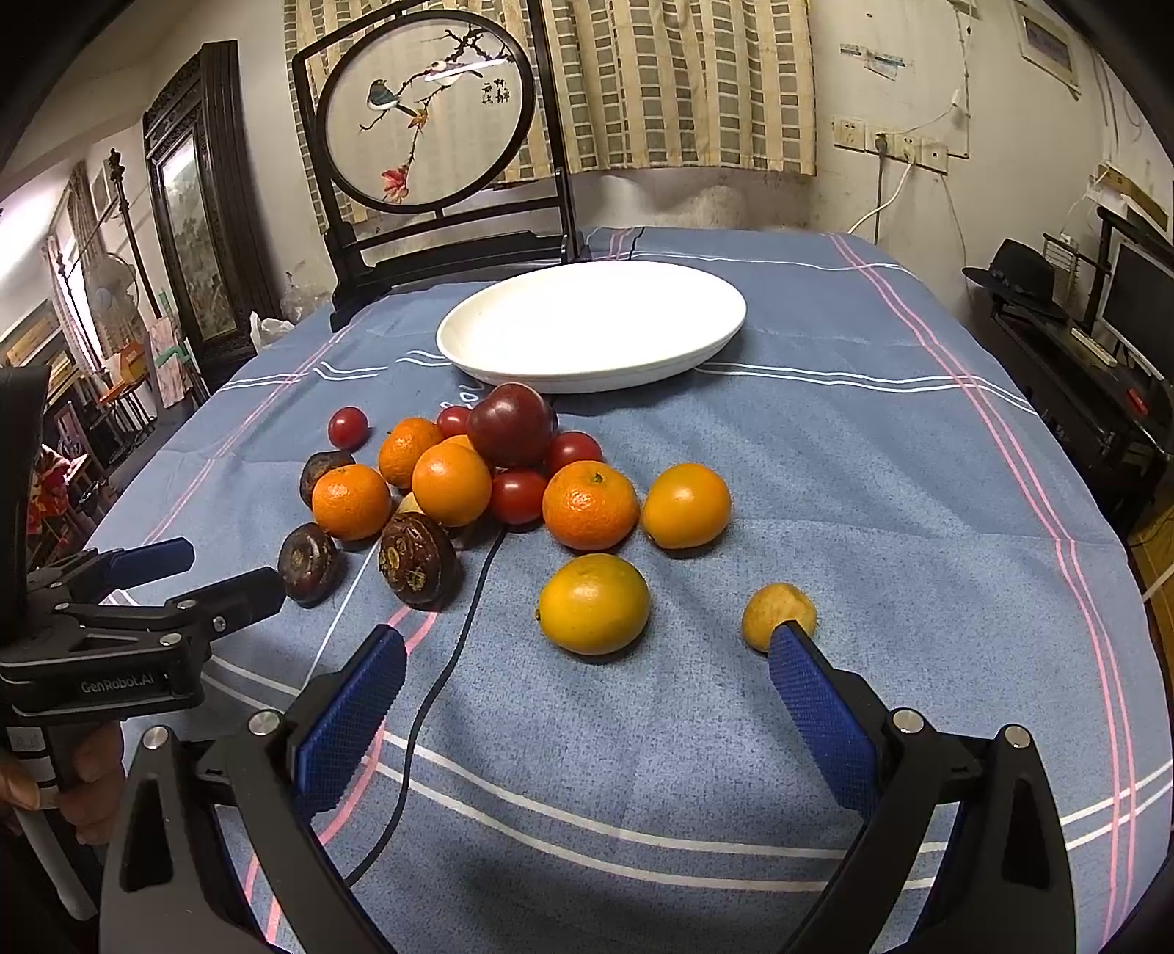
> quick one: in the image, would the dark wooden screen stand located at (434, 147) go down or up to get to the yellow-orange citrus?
down
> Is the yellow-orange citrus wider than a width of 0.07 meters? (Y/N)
N
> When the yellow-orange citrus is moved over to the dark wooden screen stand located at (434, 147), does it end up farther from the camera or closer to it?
farther
